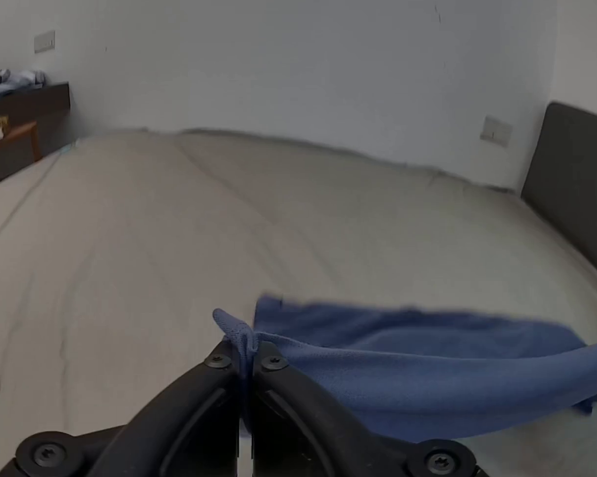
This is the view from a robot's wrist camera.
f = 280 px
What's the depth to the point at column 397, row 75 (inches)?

Estimated at 36.1 in.

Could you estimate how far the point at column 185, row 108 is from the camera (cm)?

Roughly 99.8 cm.

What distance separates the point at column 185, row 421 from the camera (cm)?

It's roughly 5.8 cm from the lens.

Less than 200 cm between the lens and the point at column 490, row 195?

yep

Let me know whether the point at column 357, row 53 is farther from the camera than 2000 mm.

nope

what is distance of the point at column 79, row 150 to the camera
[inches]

Roughly 29.5 in from the viewpoint.

